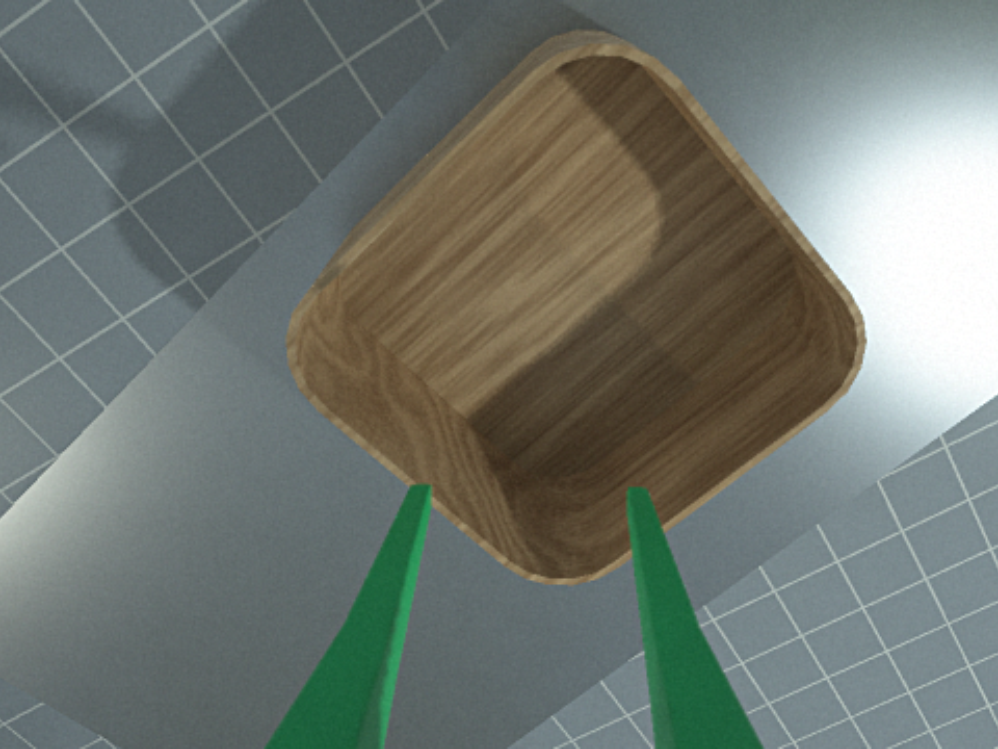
What's the spacing between the jaw tips and the bin near column 574, row 315?
A: 0.123 m
B: 0.042 m
C: 0.071 m
=> A
from the fingertips, is the spot at pixel column 664, row 259 under 0.3 m away
A: No
B: Yes
=> B
gripper has to go right for the spot at pixel column 321, row 175?
A: No
B: Yes
=> A
In gripper-forward terms, how far away is the spot at pixel column 321, row 175 from the tips?
A: 0.123 m
B: 0.180 m
=> A
In the wrist camera image, does the gripper need to move up or down to point straight at the spot at pixel column 321, row 175?
A: up
B: down
=> A
